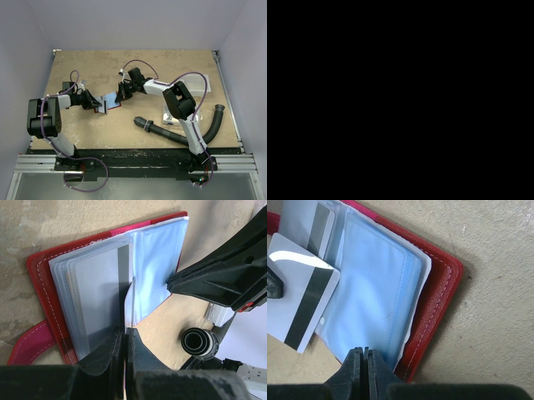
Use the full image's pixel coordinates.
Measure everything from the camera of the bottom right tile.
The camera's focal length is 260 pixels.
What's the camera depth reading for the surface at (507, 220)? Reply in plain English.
The photo places the surface at (507, 220) at a depth of 105mm.
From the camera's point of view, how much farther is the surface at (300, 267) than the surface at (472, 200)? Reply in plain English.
From the camera, the surface at (300, 267) is more distant than the surface at (472, 200) by 61mm.
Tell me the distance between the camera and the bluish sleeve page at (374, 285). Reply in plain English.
Seen from the camera, the bluish sleeve page at (374, 285) lies at a depth of 142mm.
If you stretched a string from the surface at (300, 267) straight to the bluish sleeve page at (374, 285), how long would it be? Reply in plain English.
Straight-line distance, the surface at (300, 267) to the bluish sleeve page at (374, 285): 64mm.
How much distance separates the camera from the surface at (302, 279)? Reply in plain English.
Seen from the camera, the surface at (302, 279) lies at a depth of 176mm.
